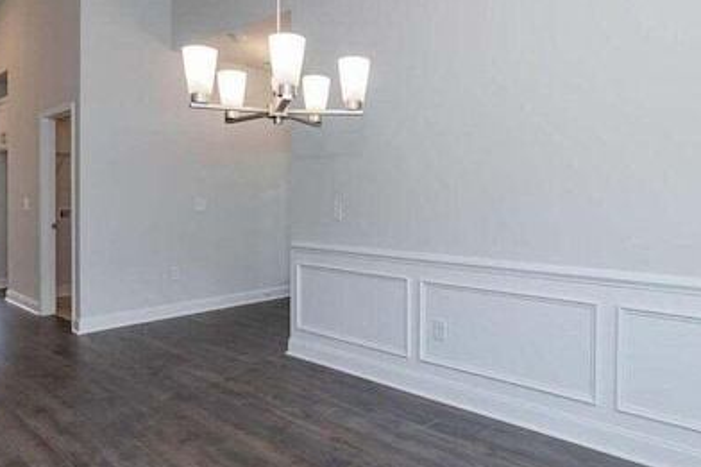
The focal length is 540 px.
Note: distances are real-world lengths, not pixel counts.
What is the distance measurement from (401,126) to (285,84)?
1.28 m

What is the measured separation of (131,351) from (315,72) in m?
2.63

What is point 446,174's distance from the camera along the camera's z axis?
323 centimetres

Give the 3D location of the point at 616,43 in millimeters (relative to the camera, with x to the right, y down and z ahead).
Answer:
(1305, -931, 2516)

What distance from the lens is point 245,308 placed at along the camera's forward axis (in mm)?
5836

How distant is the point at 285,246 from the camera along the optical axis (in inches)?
255

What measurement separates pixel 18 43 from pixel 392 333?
546 cm

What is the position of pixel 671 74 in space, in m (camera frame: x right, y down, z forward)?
(1.49, -0.74, 2.37)

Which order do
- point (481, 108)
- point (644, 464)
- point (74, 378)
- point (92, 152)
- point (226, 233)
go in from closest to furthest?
point (644, 464) → point (481, 108) → point (74, 378) → point (92, 152) → point (226, 233)

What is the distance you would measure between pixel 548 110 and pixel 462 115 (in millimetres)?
528

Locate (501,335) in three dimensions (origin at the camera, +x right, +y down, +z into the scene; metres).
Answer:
(0.87, 0.58, 3.07)

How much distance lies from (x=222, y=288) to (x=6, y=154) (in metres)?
3.81

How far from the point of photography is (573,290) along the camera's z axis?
9.06 ft

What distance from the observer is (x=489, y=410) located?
3.12 metres

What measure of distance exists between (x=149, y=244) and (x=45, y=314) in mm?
1373

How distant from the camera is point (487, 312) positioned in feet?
10.3

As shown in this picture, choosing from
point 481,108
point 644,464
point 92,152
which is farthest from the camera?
point 92,152

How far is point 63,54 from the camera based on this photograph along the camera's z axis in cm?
509

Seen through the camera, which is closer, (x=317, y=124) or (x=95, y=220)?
(x=317, y=124)

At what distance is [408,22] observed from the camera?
3.35 metres

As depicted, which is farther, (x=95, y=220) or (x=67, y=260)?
(x=67, y=260)

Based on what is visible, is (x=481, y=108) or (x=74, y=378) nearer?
(x=481, y=108)

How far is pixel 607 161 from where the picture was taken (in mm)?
2585
